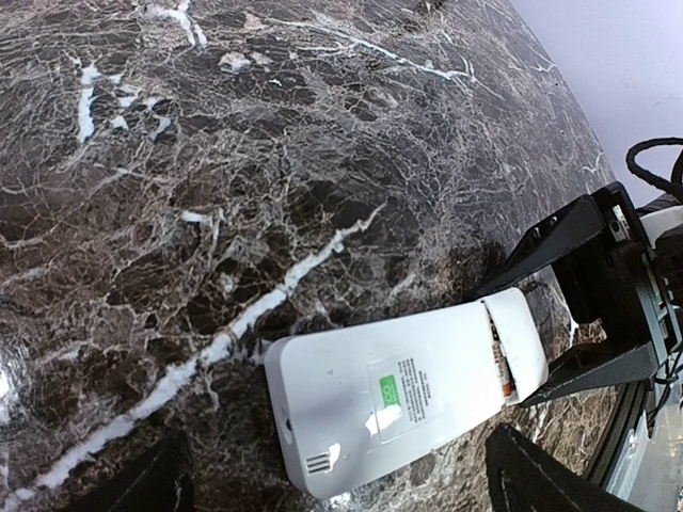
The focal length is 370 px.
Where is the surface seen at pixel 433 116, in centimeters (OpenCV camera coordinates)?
(6.5, -9.0, 21.7)

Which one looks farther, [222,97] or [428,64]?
[428,64]

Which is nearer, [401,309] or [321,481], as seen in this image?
[321,481]

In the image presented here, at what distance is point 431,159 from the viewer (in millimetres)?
199

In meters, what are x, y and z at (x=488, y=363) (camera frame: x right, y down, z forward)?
(0.070, 0.047, 0.149)

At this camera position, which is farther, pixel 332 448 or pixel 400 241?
pixel 400 241

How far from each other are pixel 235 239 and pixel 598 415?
316 mm

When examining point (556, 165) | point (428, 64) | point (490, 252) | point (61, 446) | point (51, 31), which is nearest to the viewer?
point (61, 446)

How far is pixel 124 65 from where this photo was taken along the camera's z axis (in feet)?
0.40

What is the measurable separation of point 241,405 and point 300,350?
0.094 ft

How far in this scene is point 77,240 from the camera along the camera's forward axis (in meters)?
0.10

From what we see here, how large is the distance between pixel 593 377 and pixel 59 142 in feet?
0.83

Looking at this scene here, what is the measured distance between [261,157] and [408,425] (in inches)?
4.61

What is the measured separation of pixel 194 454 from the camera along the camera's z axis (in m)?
0.10

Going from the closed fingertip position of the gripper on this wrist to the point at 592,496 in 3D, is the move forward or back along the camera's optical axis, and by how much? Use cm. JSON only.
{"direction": "back", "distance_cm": 4.3}

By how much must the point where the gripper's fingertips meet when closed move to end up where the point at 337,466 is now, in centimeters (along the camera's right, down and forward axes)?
(-0.1, 1.2, 1.0)

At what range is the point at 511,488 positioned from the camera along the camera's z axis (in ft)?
0.24

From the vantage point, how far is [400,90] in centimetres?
20.7

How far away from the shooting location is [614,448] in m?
0.24

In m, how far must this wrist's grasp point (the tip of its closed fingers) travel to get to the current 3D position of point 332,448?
0.01

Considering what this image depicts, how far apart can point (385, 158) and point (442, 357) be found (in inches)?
3.98

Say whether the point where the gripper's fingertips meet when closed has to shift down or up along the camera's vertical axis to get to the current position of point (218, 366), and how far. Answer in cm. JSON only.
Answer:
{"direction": "up", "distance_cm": 1.9}

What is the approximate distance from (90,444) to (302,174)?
12.8 cm

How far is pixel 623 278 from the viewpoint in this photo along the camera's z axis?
0.15 meters

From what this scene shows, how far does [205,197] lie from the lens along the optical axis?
0.13 meters

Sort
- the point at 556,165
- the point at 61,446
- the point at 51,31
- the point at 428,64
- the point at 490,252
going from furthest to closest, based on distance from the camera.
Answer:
the point at 556,165
the point at 428,64
the point at 490,252
the point at 51,31
the point at 61,446

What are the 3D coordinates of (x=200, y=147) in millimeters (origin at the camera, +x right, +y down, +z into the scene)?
(-51, -42, 130)
